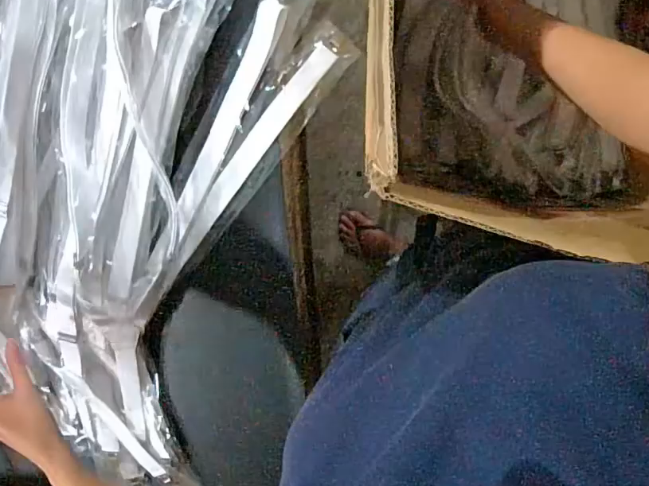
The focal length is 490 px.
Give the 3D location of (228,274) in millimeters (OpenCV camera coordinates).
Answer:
(-109, 37, 552)

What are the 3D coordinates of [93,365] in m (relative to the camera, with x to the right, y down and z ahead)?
(-0.292, 0.162, 0.560)

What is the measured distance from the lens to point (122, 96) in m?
0.48

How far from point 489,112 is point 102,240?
48.4cm

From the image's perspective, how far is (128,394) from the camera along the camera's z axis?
0.58m

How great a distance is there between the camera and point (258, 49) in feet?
1.58

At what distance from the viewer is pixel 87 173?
493mm

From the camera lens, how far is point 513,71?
1.795ft

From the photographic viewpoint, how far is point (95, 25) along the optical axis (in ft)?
1.49

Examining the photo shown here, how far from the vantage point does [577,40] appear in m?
0.32

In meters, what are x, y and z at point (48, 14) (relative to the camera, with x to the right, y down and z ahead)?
(-0.314, -0.238, 0.436)

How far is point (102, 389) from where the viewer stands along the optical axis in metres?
0.58

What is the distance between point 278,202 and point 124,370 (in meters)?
0.29

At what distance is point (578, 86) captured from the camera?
330 mm
